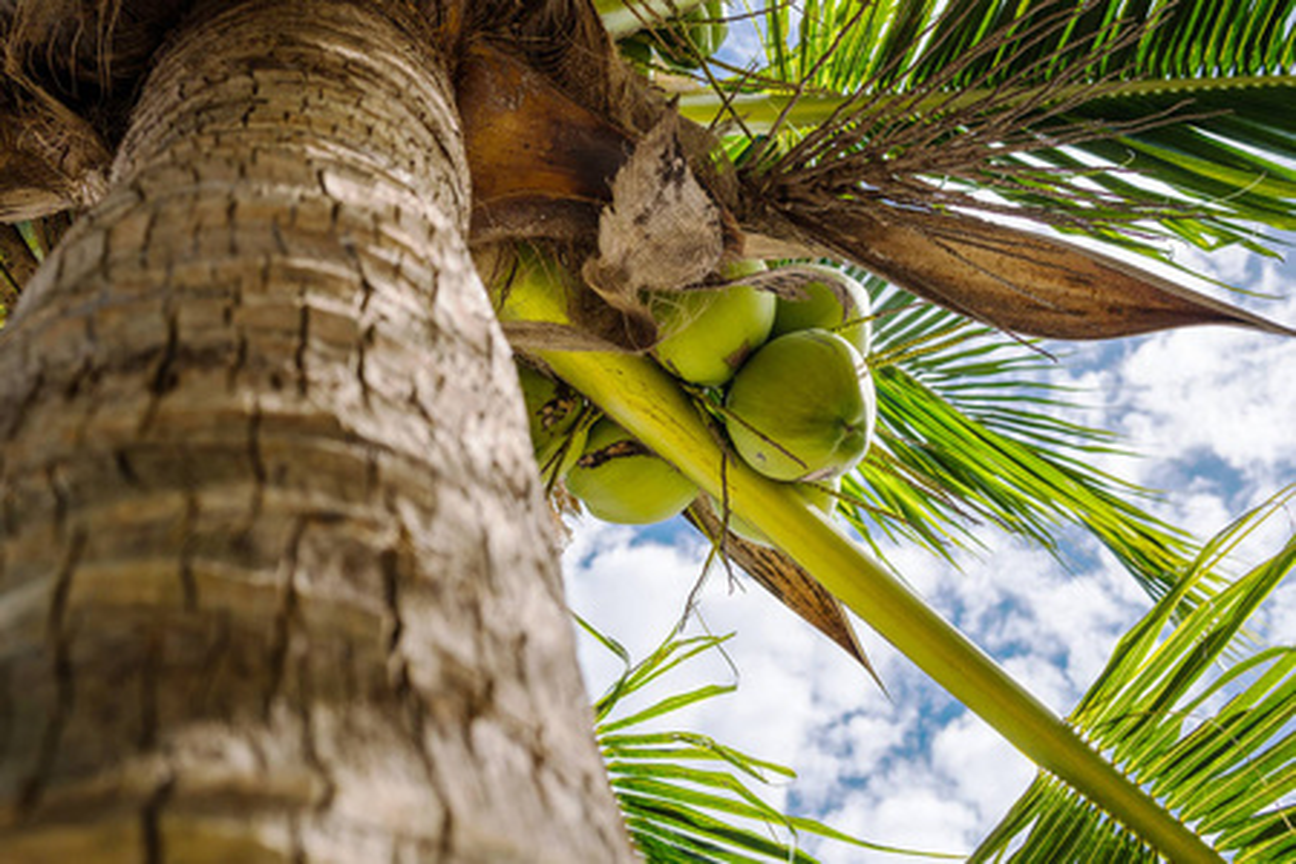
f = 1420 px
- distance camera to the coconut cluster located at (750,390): 194.5 cm
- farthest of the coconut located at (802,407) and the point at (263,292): the coconut located at (802,407)
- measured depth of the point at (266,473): 93.3 cm
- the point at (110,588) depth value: 88.6 cm
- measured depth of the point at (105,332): 98.8 cm
